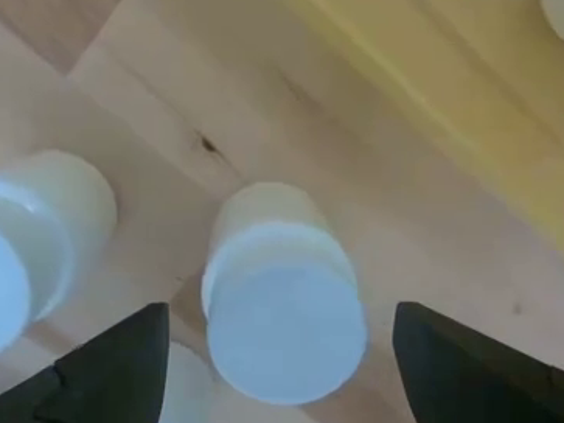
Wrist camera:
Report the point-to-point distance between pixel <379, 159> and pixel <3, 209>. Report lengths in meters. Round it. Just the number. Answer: 0.11
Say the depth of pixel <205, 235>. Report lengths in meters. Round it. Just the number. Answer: 0.17
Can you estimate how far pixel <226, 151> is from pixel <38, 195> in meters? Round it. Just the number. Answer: 0.06
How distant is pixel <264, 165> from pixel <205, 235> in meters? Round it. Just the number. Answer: 0.03
